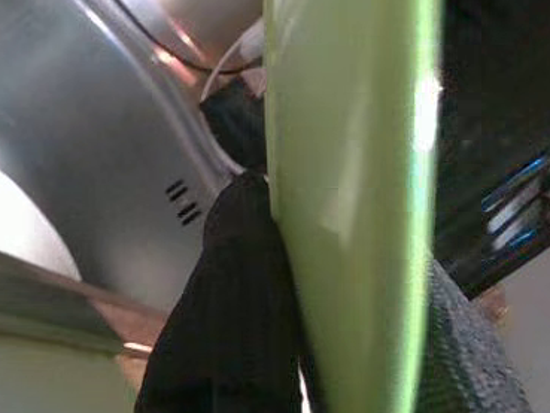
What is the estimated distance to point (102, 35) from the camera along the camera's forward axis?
549mm

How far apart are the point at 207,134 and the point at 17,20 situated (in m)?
0.22

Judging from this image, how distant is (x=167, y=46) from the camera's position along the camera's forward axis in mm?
741

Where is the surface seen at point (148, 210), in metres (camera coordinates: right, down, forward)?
(-0.115, 0.004, 0.539)

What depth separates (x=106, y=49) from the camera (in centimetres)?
55.4

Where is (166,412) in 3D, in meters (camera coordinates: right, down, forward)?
(-0.012, 0.022, 0.065)

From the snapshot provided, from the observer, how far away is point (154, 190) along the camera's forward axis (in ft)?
1.78

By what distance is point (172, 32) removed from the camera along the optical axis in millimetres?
744

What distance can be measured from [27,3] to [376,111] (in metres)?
0.51

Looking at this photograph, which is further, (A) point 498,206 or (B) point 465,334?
(A) point 498,206

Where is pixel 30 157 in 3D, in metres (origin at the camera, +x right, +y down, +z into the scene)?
(-0.233, -0.047, 0.558)

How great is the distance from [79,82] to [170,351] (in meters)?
0.53

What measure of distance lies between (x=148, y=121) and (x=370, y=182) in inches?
20.53

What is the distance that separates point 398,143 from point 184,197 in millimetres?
481

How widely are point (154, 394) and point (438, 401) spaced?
30 millimetres

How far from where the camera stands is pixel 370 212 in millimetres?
66

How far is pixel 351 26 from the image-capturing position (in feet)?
0.23

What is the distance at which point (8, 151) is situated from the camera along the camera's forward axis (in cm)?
54.6

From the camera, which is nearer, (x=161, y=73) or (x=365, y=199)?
(x=365, y=199)

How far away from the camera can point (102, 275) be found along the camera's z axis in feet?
1.73

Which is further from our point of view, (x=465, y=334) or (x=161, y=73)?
(x=161, y=73)
